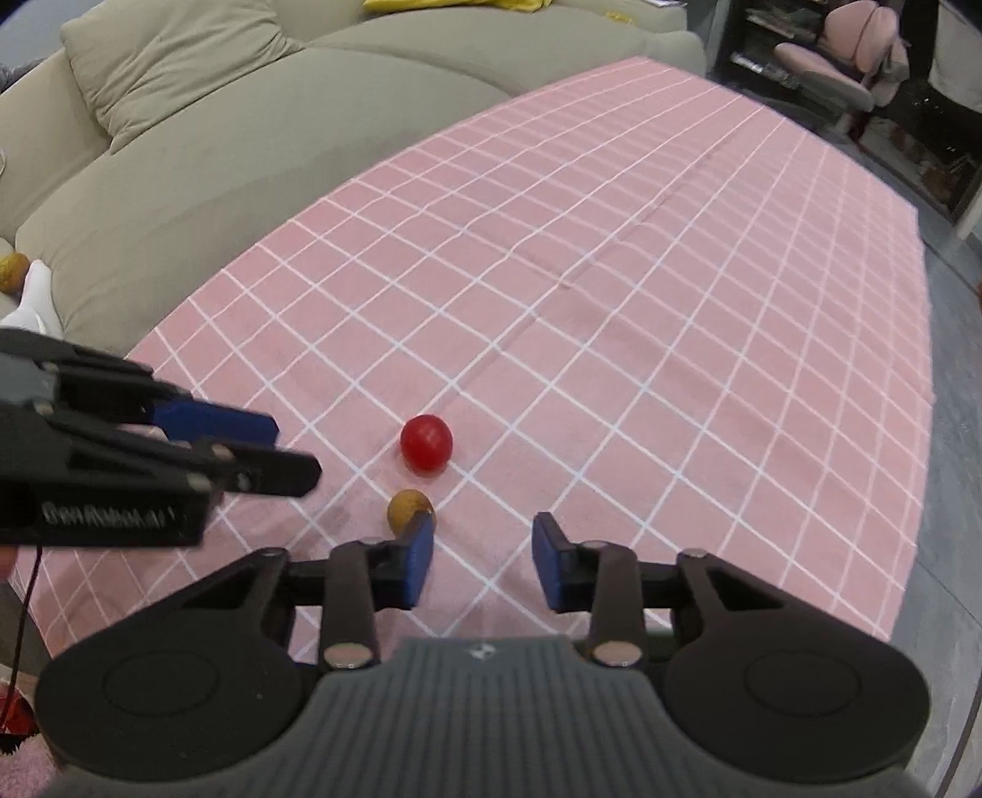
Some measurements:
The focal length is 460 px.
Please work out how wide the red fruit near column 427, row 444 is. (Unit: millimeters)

It measures about 29 mm.

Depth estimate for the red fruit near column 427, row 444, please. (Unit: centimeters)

It's roughly 22.9 cm from the lens.

